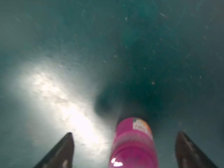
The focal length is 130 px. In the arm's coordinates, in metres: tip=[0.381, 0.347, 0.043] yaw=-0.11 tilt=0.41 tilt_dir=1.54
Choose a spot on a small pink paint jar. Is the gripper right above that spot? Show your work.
Small pink paint jar: pixel (133, 153)
Spot straight below the gripper: (123, 140)
Gap right in the image ~ 0.007 m
Gap up in the image ~ 0.000 m
Image right, in the arm's axes = (cos(yaw), sin(yaw)) = (cos(-0.11), sin(-0.11)) = (0.994, -0.110)
Image up, in the arm's axes = (-sin(yaw), cos(yaw)) = (0.110, 0.994)
Move = gap right * image right + gap up * image up = 0.007 * (0.994, -0.110) + 0.000 * (0.110, 0.994) = (0.007, -0.001) m
New position = tip + move = (0.381, 0.347) + (0.007, -0.001) = (0.388, 0.346) m
Length of the move = sqrt(0.007**2 + (-0.001)**2) = 0.007 m
Lined up (within 0.02 m)? 0.007 < 0.02, so yes
